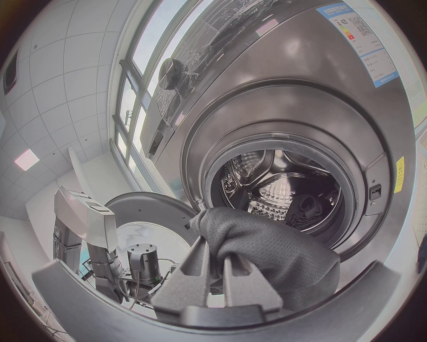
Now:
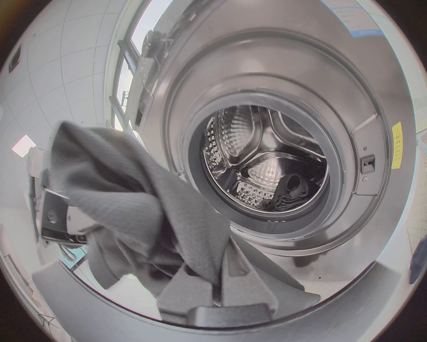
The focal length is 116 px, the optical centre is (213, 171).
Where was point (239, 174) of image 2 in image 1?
[250, 193]
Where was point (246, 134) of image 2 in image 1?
[257, 158]
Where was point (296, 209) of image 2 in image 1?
[311, 227]
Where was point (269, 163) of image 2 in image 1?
[280, 183]
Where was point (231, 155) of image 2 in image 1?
[242, 176]
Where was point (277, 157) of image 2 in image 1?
[288, 177]
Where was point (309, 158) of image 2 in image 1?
[315, 174]
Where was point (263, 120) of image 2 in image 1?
hidden
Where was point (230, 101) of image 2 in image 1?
[259, 145]
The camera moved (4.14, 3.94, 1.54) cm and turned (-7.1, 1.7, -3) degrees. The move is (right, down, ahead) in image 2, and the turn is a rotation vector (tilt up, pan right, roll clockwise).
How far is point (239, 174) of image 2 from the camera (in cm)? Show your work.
Same point in image 1: (250, 193)
Lens distortion: small
With the camera's turn undone = (250, 193) rotated by (7.1, -1.7, 3) degrees = (245, 180)
Shift in x = 245 - 239 = 6 px, too small to triangulate
Depth by eye: about 58.9 cm
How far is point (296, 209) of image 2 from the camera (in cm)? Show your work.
Same point in image 1: (311, 227)
Lens distortion: too large to triangulate
Depth by eye: about 24.4 cm
